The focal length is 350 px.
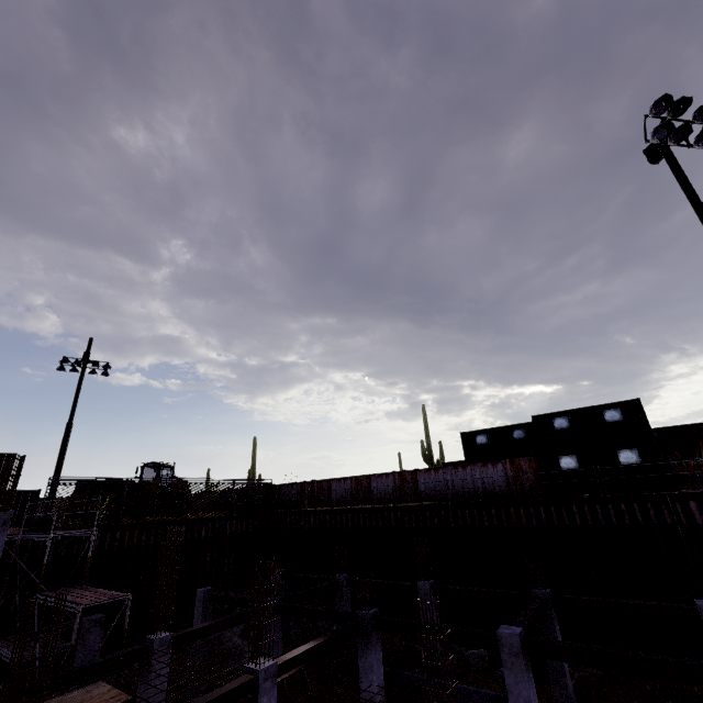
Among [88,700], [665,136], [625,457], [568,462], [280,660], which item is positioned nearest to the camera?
[88,700]

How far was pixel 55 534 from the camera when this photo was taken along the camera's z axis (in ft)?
46.0

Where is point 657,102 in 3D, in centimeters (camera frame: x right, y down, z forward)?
(933, -759, 1072)

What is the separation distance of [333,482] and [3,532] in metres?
22.5

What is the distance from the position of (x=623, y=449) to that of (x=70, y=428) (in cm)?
3156

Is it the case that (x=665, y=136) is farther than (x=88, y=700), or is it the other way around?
(x=665, y=136)

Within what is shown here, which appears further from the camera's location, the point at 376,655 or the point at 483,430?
the point at 483,430

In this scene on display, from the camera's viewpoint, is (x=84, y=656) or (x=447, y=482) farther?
(x=447, y=482)

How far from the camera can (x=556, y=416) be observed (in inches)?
926

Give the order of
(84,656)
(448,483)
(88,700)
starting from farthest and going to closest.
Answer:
(448,483) > (84,656) > (88,700)

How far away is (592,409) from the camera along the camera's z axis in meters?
22.5

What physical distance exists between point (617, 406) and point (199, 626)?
970 inches

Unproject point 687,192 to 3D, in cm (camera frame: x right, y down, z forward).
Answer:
(1055, -499, 1105)

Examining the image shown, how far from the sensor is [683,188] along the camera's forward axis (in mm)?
11141

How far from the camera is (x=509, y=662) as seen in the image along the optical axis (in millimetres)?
9828

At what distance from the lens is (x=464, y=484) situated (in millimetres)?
23375

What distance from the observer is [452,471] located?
78.9 ft

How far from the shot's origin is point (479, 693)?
38.8ft

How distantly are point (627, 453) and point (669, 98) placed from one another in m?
16.4

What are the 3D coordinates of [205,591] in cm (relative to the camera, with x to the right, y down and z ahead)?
(-736, 1214, 1778)

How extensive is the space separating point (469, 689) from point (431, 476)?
1315 centimetres

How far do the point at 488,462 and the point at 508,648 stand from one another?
45.1ft

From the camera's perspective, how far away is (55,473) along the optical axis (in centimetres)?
1984
